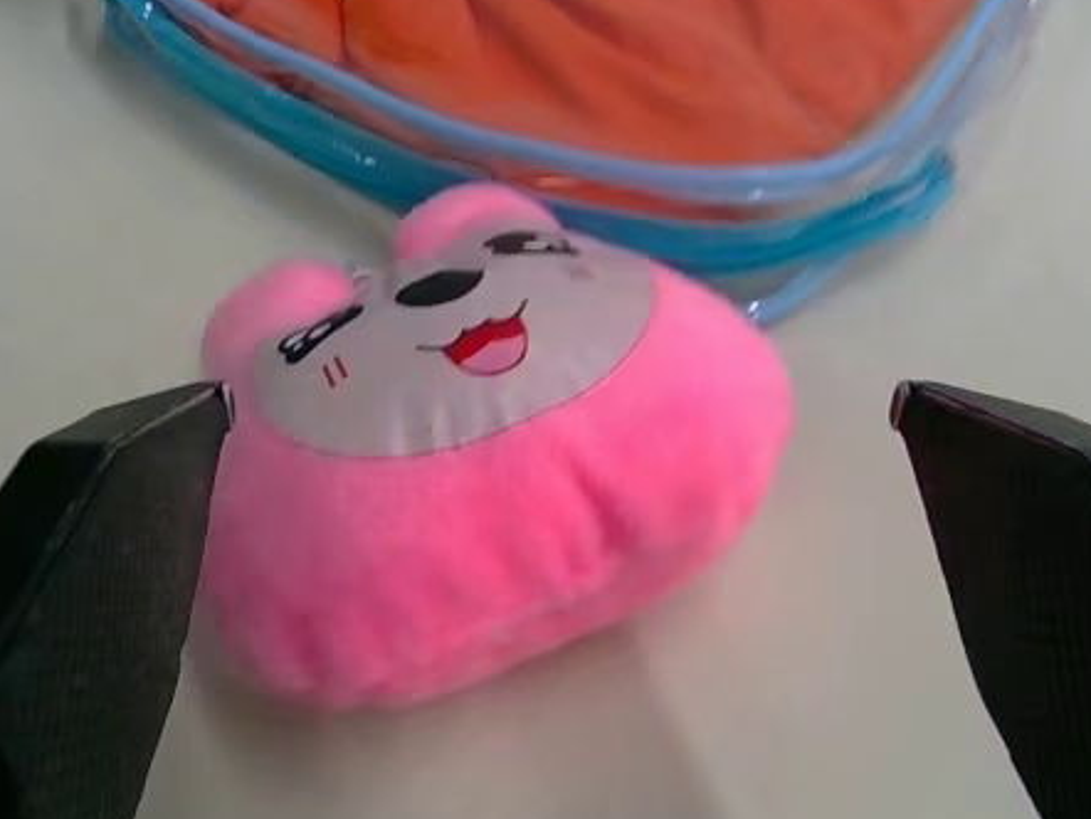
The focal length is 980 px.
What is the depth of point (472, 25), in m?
0.267
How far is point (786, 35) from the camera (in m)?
0.257
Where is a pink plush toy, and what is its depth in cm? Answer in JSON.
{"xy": [499, 435], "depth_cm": 13.7}
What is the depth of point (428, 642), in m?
0.136
